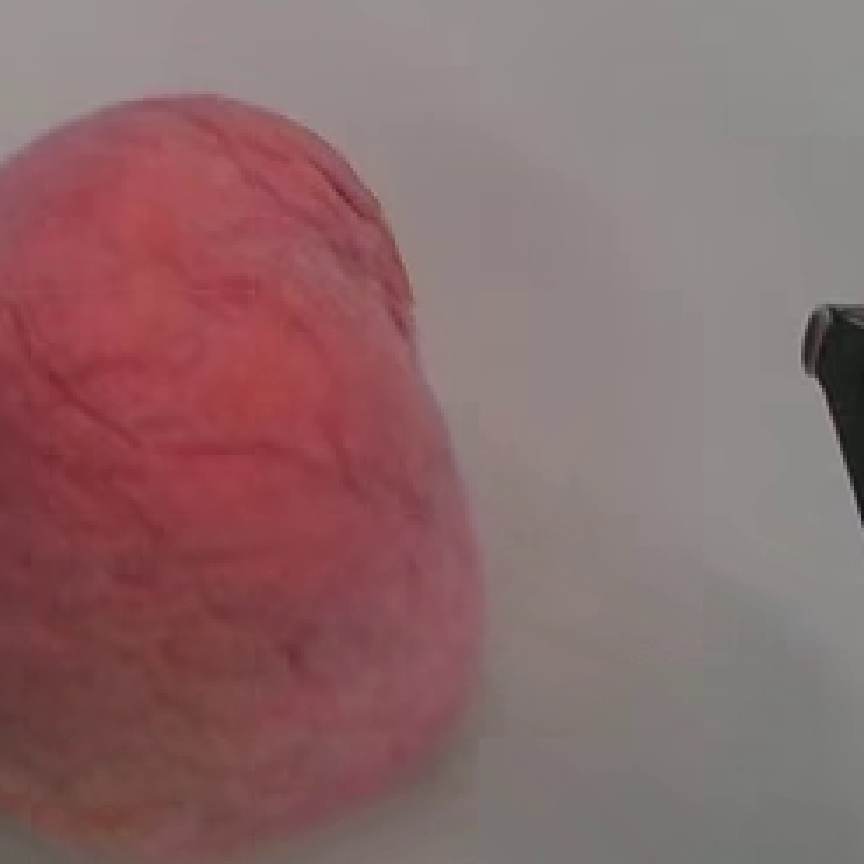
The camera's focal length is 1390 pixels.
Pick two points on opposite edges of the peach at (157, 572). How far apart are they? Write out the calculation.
Real size: about 5.4 cm
Opposite edges: (42, 137), (233, 857)
Size in the image = sqrt((233 - 42)^2 + (857 - 137)^2) = 745 px
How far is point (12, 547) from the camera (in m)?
0.09
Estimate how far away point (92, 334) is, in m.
0.09
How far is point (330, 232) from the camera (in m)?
0.10
